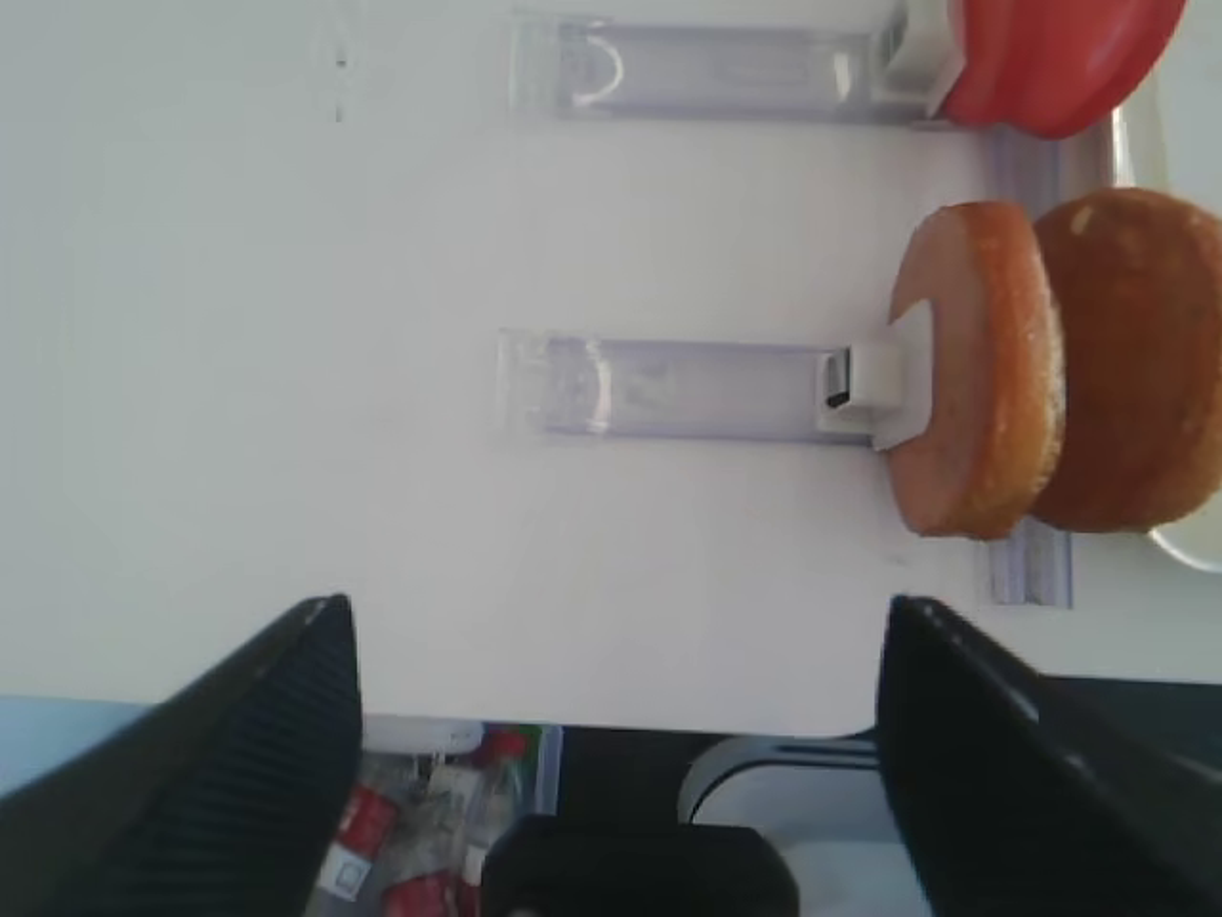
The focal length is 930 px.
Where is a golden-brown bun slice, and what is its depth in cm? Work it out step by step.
Location: (969, 476)
Opposite edges: (974, 535), (978, 203)
Span in the image = √((978 - 974)² + (535 - 203)²) = 332 px
True span ≈ 8.5 cm
Depth = focal length × true span / span in the image = 930 × 8.5 / 332 = 23.8 cm
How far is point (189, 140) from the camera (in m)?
0.327
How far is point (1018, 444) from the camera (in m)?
0.219
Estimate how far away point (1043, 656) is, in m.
0.308
